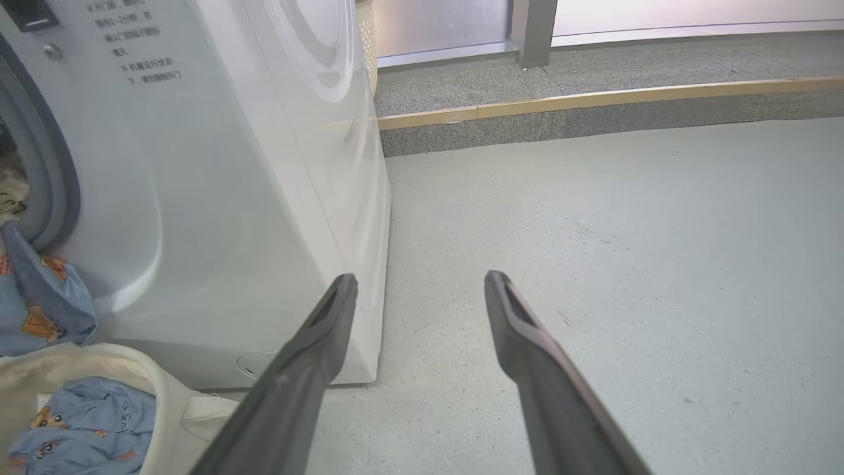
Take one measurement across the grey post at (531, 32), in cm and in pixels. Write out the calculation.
True size ≈ 12.1 cm
Opposite edges: (511, 31), (552, 34)
Size in pixels = √((552 − 511)² + (34 − 31)²) = 41 px
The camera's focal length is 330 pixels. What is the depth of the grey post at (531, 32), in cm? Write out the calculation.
Distance from the camera = focal length × true size / size in pixels = 330 × 12.1 / 41 = 97.4 cm
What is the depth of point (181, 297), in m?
0.299
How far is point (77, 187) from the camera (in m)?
0.236
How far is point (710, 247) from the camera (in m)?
0.619
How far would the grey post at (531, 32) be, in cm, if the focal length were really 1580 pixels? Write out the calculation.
Distance from the camera = focal length × true size / size in pixels = 1580 × 12.1 / 41 = 466.3 cm
